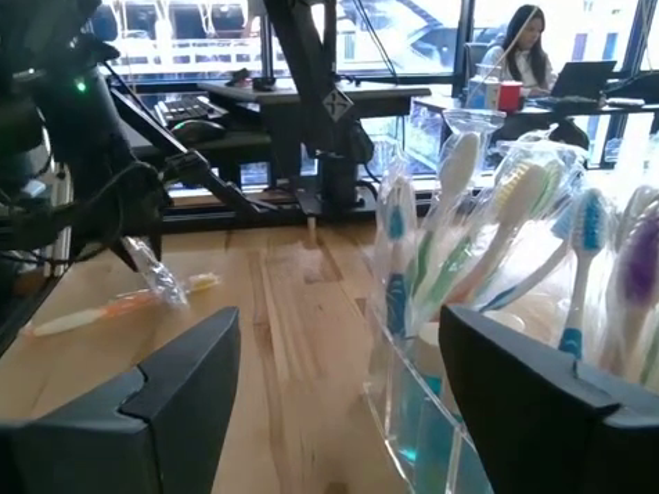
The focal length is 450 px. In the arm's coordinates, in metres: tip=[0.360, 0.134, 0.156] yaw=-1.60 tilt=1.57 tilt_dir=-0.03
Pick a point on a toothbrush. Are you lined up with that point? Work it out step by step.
Toothbrush: at (590, 215)
Spot straight below the gripper: below the image
Offset right in the image ≈ 0.110 m
Offset up in the image ≈ 0.082 m
Image right, in the arm's axes = (cos(yaw), sin(yaw)) = (cos(-1.60), sin(-1.60)) = (-0.029, -1.000)
Image up, in the arm's axes = (-sin(yaw), cos(yaw)) = (1.000, -0.029)
Move = offset right × image right + offset up × image up = 0.110 × (-0.029, -1.000) + 0.082 × (1.000, -0.029) = (0.079, -0.112) m
Goal = tip + move = (0.360, 0.134) + (0.079, -0.112) = (0.439, 0.022) m
Length of the move = √(0.079² + (-0.112)²) = 0.137 m
Lined up (within 0.02 m)? 0.137 ≥ 0.02, so no
